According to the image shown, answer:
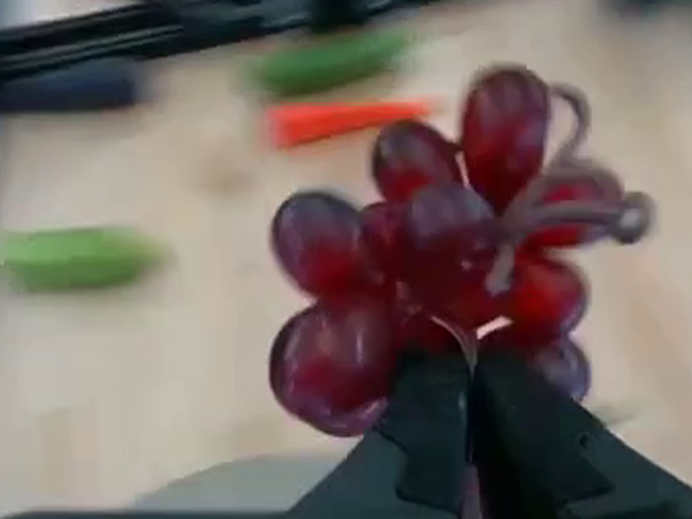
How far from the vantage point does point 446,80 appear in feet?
2.045

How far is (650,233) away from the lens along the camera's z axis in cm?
49.2

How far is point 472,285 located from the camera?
0.118 metres

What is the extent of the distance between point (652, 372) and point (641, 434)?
0.045 metres

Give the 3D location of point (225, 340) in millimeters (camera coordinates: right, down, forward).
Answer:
(-86, 58, 485)

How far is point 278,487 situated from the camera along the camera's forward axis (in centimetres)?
41.4

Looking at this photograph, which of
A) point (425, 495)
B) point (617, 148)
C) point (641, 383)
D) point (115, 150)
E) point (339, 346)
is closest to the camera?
point (425, 495)

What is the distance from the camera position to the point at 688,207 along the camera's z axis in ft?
1.647

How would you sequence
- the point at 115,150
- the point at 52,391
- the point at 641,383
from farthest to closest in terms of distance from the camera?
the point at 115,150 > the point at 52,391 > the point at 641,383

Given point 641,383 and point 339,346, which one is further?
point 641,383

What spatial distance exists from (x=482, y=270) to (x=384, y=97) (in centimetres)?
52.4

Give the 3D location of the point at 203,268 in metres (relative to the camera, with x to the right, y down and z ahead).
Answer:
(-0.111, 0.007, 0.527)

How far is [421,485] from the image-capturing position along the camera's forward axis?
0.062m

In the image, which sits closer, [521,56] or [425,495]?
[425,495]

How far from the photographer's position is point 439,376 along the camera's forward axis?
0.297 feet

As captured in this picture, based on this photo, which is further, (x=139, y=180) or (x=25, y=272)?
(x=139, y=180)

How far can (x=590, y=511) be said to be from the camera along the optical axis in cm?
5.6

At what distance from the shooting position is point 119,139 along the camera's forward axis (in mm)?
628

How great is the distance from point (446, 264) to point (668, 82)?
56.8cm

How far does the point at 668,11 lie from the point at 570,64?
13.1cm

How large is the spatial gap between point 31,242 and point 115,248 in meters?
0.065

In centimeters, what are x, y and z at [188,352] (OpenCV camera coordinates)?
(-11.2, 6.7, 48.3)

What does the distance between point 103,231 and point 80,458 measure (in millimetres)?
167
